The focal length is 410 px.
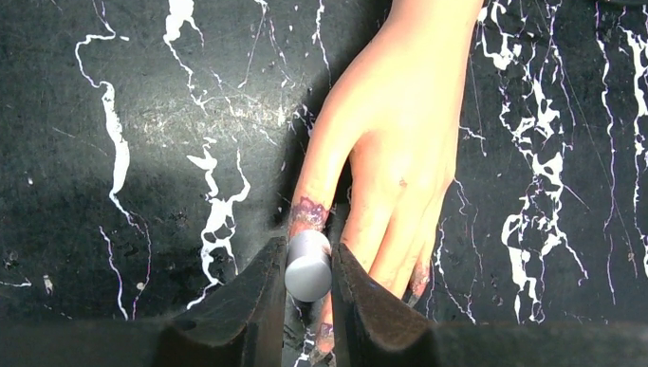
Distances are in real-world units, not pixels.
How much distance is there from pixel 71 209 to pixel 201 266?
6.2 cm

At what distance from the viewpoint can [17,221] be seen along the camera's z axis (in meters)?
0.166

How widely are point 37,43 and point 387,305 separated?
17.6 cm

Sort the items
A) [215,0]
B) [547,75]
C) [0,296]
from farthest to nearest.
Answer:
[547,75]
[215,0]
[0,296]

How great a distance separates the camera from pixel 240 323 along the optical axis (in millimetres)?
74

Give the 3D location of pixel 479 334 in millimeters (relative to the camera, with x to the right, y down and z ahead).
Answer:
(13, 12, 33)

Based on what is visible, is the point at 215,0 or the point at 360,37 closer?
the point at 215,0

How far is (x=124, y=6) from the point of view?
0.180m

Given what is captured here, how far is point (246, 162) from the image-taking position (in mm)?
202

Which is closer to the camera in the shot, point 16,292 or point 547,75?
point 16,292

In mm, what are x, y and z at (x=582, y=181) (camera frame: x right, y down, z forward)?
(181, -1, 290)

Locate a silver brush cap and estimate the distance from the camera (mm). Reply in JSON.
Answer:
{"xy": [308, 267], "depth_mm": 133}

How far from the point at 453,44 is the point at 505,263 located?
0.148 metres

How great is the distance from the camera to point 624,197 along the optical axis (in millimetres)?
308

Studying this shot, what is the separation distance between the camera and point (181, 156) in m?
0.190

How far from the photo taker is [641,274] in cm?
32.0

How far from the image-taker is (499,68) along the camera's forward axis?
0.850 ft

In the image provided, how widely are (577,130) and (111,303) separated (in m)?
0.305
